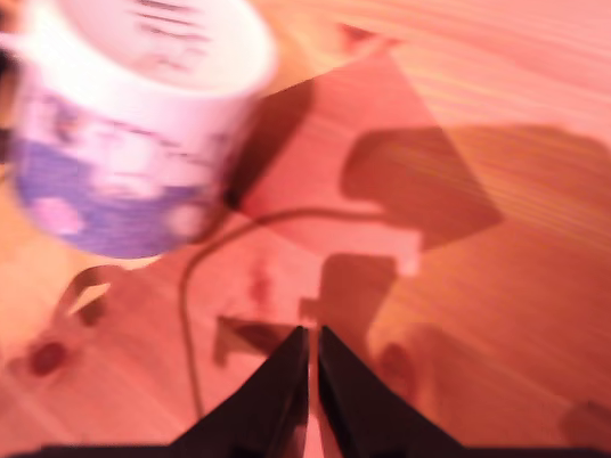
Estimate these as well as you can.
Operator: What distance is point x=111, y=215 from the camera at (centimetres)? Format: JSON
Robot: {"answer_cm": 16.3}
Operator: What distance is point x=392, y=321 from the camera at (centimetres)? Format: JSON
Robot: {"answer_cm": 19.4}
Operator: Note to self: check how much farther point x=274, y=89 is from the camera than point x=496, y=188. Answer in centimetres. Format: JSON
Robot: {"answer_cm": 4.9}
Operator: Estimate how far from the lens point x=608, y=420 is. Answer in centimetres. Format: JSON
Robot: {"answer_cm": 15.9}
